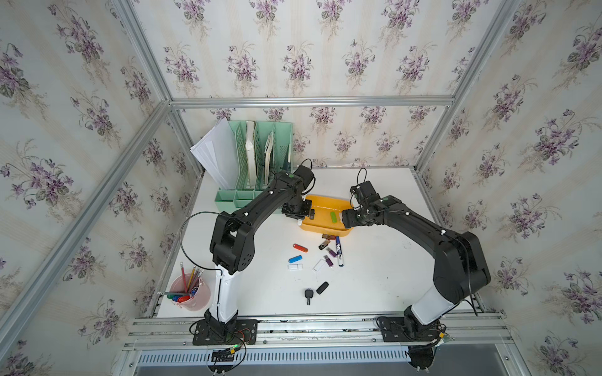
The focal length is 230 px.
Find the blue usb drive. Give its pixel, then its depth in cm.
(298, 258), 90.7 cm
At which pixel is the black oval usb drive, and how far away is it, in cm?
(325, 284), 84.5 cm
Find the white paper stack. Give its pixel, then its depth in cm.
(218, 150), 96.0 cm
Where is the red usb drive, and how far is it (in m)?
(299, 247), 0.952 m
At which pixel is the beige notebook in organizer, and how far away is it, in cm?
(268, 146), 102.3 cm
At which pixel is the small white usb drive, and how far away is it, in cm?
(291, 267), 88.4 cm
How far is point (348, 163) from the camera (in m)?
1.266
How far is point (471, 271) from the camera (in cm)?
47.8
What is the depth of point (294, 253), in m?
0.935
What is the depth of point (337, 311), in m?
0.785
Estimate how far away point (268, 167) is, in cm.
106.0
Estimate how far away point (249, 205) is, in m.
0.566
